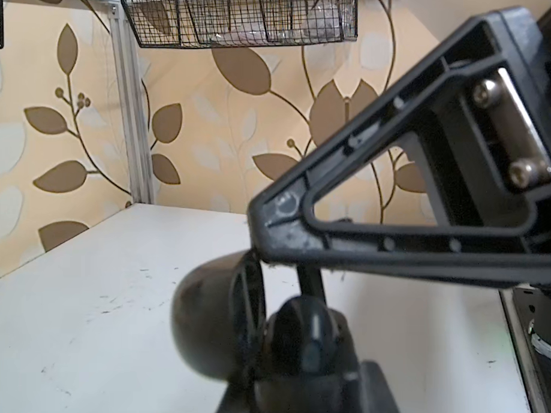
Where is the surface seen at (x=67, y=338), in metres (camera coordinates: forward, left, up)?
(0.514, 0.241, -0.140)

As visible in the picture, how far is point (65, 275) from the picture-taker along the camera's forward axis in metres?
0.65

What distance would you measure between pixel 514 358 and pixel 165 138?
0.76 m

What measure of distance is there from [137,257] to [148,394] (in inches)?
11.41

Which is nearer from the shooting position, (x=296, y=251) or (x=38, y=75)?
(x=296, y=251)

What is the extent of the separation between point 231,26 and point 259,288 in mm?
690

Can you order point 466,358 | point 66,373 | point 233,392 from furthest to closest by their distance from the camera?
point 66,373 > point 466,358 > point 233,392

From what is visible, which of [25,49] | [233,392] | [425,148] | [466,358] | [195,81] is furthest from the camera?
[195,81]

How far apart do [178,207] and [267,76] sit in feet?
1.18

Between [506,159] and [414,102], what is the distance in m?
0.03

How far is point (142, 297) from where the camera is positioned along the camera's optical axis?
0.58 metres

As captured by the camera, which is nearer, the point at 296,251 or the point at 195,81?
the point at 296,251

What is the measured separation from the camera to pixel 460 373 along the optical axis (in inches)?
16.27

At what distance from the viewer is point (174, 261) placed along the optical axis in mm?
661

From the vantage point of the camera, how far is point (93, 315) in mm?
548

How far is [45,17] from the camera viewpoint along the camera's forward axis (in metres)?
0.69

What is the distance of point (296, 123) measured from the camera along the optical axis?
0.79m

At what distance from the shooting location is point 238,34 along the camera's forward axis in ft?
2.19

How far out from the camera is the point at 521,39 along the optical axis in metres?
0.10

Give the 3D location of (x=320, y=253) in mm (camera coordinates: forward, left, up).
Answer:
(99, -11, -10)

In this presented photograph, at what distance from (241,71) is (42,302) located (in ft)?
1.61

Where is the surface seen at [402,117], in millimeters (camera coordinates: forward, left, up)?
(99, -33, 22)
